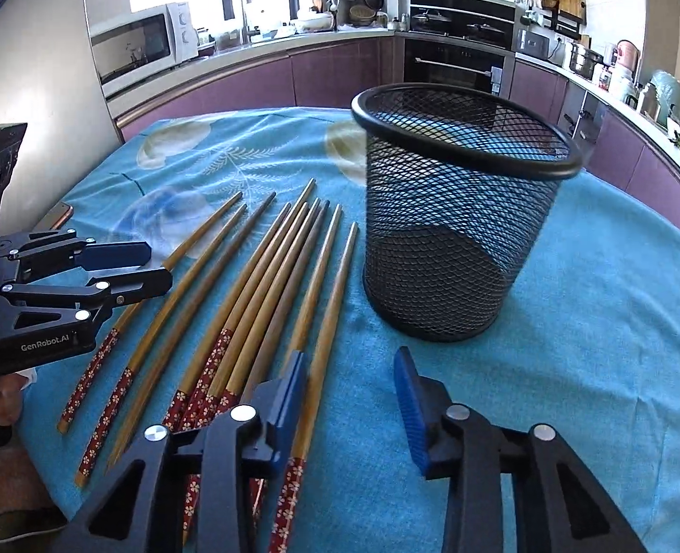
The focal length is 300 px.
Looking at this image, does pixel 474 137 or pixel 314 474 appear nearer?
pixel 314 474

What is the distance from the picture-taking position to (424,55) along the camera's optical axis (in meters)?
1.679

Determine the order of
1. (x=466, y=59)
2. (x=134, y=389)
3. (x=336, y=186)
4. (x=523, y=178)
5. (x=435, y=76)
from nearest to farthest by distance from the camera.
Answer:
1. (x=523, y=178)
2. (x=134, y=389)
3. (x=336, y=186)
4. (x=466, y=59)
5. (x=435, y=76)

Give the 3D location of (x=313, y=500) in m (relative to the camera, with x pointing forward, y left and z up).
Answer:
(0.090, 0.011, -0.086)

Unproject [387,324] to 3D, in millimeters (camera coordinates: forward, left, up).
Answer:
(142, -23, -24)

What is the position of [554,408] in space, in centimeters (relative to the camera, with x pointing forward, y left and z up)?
(10.2, -10.1, -6.2)

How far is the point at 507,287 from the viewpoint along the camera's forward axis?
11.5 centimetres

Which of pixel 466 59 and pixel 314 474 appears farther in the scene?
pixel 466 59

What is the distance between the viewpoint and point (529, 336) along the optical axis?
0.129m

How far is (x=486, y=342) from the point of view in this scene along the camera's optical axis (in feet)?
0.428

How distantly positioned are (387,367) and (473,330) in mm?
45

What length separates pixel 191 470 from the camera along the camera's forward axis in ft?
0.198

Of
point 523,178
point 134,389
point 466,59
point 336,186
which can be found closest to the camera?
point 523,178

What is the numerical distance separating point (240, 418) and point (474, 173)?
9.1cm

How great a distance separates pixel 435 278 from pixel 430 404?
0.048 m

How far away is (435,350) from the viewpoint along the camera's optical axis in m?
0.131

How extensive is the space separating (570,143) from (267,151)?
26.0 cm

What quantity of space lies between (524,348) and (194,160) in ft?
1.103

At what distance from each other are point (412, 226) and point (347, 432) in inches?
3.30

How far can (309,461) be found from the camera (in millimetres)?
101

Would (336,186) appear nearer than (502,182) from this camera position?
No

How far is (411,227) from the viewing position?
0.319 ft

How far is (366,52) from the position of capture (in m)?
1.458
